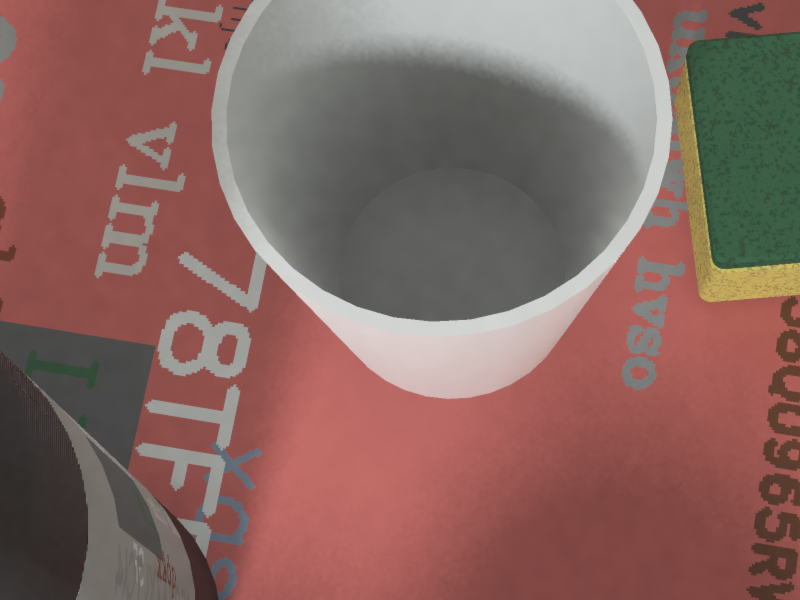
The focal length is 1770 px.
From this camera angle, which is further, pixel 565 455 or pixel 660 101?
pixel 565 455

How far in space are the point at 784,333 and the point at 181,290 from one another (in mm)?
155

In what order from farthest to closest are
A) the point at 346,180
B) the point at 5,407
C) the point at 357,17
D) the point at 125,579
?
the point at 346,180 > the point at 357,17 > the point at 125,579 > the point at 5,407

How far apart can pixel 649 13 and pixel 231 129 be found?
162 millimetres

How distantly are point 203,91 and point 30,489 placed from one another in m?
0.23

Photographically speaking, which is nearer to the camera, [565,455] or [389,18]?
[389,18]

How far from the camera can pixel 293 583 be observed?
437mm

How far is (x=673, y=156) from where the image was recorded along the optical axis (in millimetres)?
463

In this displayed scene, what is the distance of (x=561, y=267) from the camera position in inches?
17.80

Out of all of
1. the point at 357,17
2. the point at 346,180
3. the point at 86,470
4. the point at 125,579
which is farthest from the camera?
the point at 346,180

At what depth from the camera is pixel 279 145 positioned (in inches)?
15.40

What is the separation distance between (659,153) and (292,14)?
0.08 metres

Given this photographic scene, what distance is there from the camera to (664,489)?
0.44 metres

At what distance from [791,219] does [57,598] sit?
0.706 feet

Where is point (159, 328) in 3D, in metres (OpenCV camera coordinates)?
(-0.062, 0.007, 0.457)

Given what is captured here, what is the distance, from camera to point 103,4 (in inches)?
19.04

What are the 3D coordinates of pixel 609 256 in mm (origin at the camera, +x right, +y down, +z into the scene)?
(40, -8, 340)

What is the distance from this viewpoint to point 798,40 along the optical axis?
0.43 m

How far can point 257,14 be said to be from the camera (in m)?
0.36

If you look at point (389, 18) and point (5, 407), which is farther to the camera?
point (389, 18)

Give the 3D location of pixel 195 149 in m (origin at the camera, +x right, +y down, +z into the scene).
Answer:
(-0.054, -0.040, 0.470)

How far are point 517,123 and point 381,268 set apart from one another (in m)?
0.05

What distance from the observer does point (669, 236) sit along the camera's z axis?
0.46 meters
